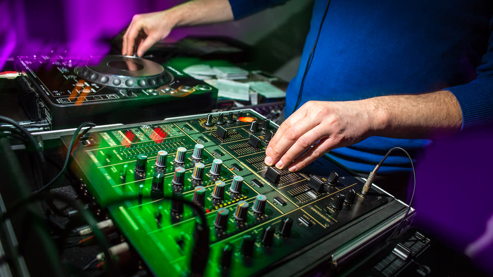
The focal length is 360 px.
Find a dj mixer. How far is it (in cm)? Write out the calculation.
Pixel: (226, 198)
Edge pixels: (71, 166), (406, 223)
Apparent size = √((406 − 71)² + (223 − 166)²) = 340 px
True size ≈ 43.0 cm
Depth = focal length × true size / apparent size = 360 × 43.0 / 340 = 45.5 cm
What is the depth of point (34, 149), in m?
0.44
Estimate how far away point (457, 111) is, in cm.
57.9
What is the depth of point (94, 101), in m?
0.59
